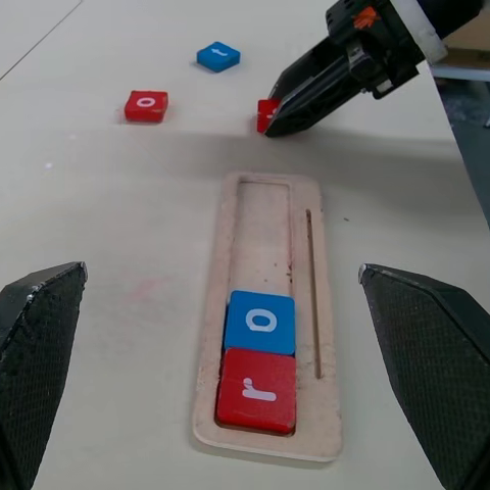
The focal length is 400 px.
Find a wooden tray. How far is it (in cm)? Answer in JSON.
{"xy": [270, 245], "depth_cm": 22.7}
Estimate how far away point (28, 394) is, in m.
0.069
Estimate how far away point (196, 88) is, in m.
0.346
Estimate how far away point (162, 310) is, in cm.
19.9
